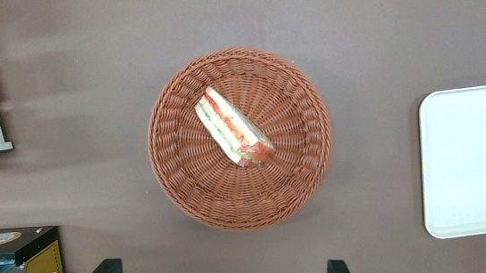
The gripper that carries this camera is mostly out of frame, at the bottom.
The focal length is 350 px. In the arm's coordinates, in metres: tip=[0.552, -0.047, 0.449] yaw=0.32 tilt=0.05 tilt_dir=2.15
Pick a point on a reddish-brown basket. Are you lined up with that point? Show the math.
Reddish-brown basket: at (228, 196)
Where the gripper would land: (246, 164)
Gap right in the picture ≈ -0.036 m
Gap up in the picture ≈ -0.073 m
Picture right, in the arm's axes = (cos(yaw), sin(yaw)) = (cos(0.32), sin(0.32)) = (0.949, 0.315)
Picture up, in the arm's axes = (-sin(yaw), cos(yaw)) = (-0.315, 0.949)
Move = gap right · picture right + gap up · picture up = -0.036 · (0.949, 0.315) + (-0.073) · (-0.315, 0.949) = (-0.011, -0.081) m
Target = tip + move = (0.552, -0.047) + (-0.011, -0.081) = (0.541, -0.128) m
Distance to move = √((-0.011)² + (-0.081)²) = 0.082 m
Lined up (within 0.02 m)? 0.082 ≥ 0.02, so no
